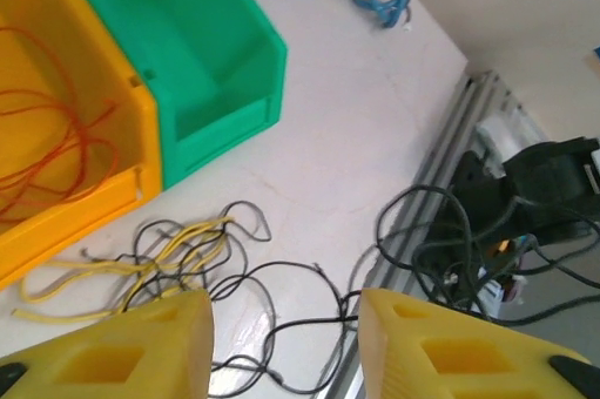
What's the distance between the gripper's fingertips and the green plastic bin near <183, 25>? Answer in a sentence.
The gap is 12.6 in.

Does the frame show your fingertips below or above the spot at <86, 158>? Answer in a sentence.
The fingertips appear below the spot at <86, 158> in the frame.

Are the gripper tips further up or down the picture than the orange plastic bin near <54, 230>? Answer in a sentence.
In the picture, the gripper tips appear further down.

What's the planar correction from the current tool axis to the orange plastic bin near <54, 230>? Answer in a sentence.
It's 4.6 in to the left and 2.8 in down.

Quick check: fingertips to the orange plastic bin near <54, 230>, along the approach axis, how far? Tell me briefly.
Still 4.8 in.

